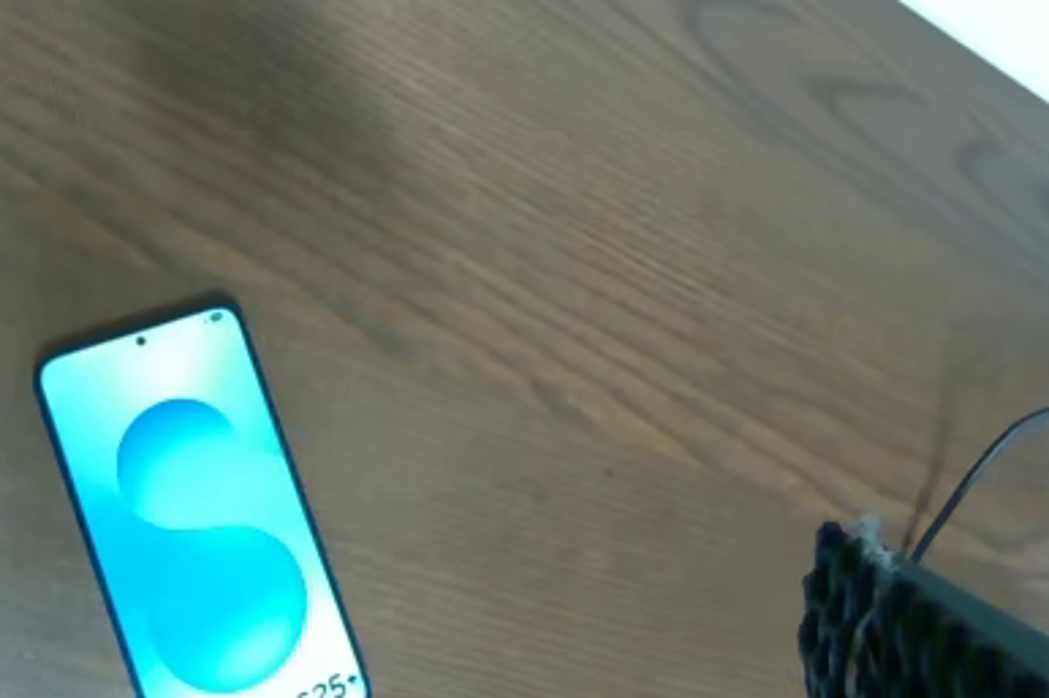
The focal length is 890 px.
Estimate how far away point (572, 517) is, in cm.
38.1
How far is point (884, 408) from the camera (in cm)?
48.5
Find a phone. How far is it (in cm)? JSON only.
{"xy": [197, 525], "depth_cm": 30.3}
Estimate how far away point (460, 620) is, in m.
0.347
